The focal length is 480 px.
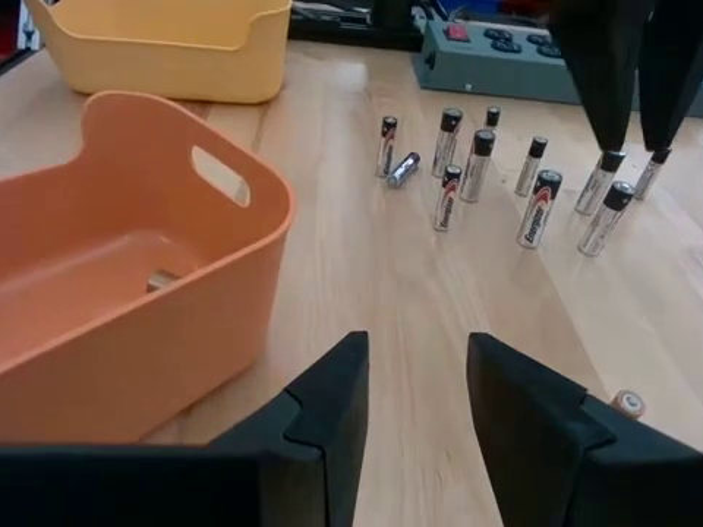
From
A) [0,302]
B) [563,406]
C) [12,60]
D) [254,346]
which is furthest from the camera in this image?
[12,60]

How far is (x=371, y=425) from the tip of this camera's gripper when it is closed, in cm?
10.2

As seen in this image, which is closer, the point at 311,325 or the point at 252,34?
the point at 311,325

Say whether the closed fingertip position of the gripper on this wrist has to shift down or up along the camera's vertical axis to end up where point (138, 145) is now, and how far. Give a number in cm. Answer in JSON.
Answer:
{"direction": "up", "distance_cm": 7.8}

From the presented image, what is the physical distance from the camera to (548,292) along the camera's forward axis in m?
0.270

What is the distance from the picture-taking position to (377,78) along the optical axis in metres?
0.507

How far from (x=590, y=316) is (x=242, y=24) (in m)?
0.405

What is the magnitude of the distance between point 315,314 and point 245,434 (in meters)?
0.181

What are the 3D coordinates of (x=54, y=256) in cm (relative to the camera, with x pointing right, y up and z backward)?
(-14.9, 0.3, -24.6)

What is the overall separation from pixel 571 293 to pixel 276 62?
0.986 ft

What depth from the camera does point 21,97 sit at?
1.288 feet

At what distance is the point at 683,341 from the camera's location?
0.810ft

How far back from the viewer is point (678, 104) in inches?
8.98

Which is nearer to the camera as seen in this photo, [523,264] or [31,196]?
[31,196]

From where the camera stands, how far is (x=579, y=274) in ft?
0.930

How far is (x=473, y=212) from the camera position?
0.325m

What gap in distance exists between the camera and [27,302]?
0.751 feet

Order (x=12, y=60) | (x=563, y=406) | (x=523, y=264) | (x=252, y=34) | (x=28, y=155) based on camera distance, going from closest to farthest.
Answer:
(x=563, y=406) < (x=523, y=264) < (x=28, y=155) < (x=252, y=34) < (x=12, y=60)

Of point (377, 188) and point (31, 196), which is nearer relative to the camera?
point (31, 196)

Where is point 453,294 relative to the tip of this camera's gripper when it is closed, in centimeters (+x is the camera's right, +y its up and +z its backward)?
(4.0, 0.2, -15.3)

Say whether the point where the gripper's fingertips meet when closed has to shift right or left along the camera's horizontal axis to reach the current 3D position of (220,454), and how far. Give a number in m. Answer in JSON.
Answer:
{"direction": "left", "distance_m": 0.026}

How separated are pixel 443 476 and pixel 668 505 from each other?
153 millimetres

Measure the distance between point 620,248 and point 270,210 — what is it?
241mm

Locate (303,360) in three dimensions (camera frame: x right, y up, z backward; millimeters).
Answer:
(-21, -45, -220)

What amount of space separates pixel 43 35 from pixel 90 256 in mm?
229

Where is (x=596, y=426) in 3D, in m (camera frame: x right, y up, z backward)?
(0.033, -0.022, -0.062)

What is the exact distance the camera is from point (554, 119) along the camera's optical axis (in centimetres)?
46.6
